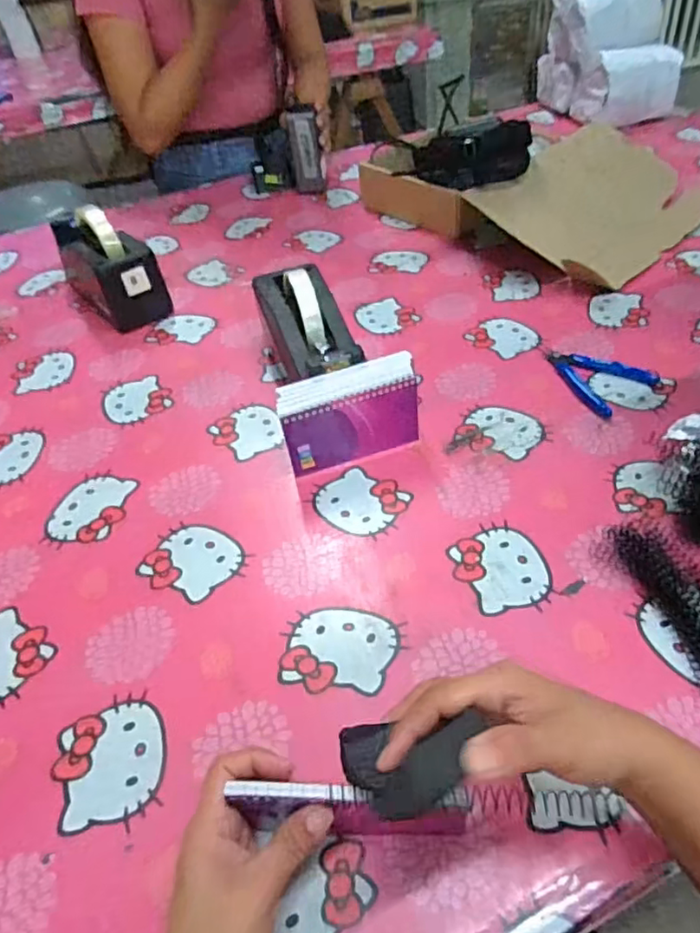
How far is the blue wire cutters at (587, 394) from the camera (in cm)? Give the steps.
Endpoints: (547, 360), (664, 384)
Real span: about 12.9 cm
Apparent span = sqrt((664 - 547)^2 + (384 - 360)^2) = 119 px
Focal length: about 600 px
Depth = focal length * real span / apparent span = 600 * 12.9 / 119 = 65.0 cm
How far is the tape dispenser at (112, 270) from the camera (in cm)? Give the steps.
Endpoints: (86, 205), (134, 331)
Real span: about 18.1 cm
Apparent span = sqrt((134 - 86)^2 + (331 - 205)^2) = 135 px
Depth = focal length * real span / apparent span = 600 * 18.1 / 135 = 80.4 cm
